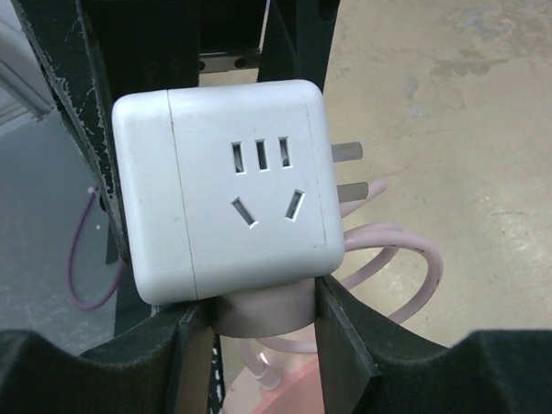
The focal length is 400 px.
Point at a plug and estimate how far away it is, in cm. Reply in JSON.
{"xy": [226, 157], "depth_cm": 10.3}
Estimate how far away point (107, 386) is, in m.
0.05
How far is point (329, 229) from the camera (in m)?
0.11
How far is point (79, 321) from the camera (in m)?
0.42
